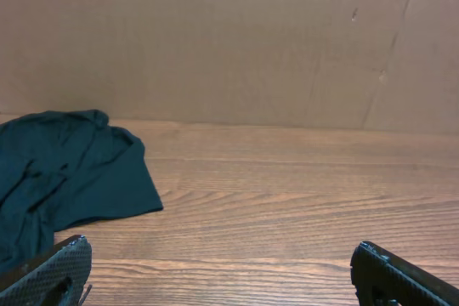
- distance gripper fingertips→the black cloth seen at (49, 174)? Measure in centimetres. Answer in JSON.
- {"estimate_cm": 37}
